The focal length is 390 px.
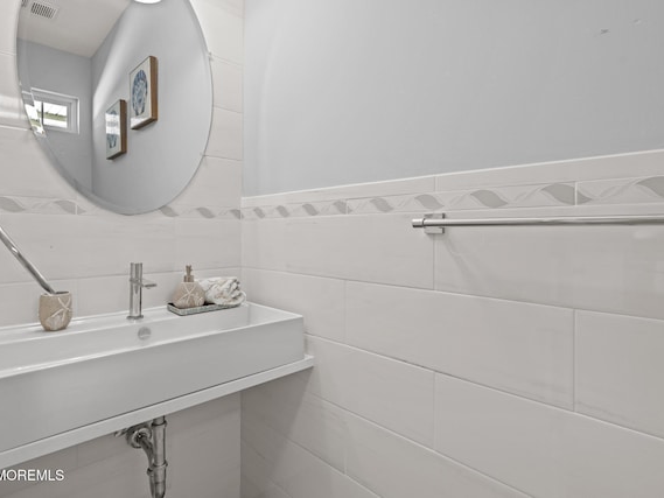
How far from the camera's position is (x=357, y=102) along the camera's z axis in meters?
1.17

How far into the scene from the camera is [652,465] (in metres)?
0.69

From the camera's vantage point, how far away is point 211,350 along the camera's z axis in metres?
1.07

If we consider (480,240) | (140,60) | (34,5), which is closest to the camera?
(480,240)

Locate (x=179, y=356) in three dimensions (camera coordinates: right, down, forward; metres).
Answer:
(-0.41, 0.28, 1.01)

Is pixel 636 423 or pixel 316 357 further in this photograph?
pixel 316 357

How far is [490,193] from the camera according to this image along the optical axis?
0.88 meters

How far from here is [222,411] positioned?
5.18 feet

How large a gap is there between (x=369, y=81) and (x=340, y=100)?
0.39ft

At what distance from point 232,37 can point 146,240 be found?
0.91 m

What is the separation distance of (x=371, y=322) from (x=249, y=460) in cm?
92

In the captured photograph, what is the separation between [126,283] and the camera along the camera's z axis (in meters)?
1.31

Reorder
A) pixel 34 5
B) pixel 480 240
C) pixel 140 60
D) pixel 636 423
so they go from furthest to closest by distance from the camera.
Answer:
pixel 140 60 → pixel 34 5 → pixel 480 240 → pixel 636 423

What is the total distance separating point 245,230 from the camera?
1603 mm

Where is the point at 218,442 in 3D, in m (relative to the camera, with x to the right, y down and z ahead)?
(-0.46, 0.79, 1.57)

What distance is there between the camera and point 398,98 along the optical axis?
3.50 feet

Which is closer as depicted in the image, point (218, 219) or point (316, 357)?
point (316, 357)

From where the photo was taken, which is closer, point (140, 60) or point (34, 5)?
point (34, 5)

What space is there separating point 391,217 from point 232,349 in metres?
0.59

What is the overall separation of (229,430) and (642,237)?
5.06 ft

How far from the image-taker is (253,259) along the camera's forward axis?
61.6 inches

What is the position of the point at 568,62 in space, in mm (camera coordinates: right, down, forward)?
(468, -370, 778)

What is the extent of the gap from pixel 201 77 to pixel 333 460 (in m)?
1.47
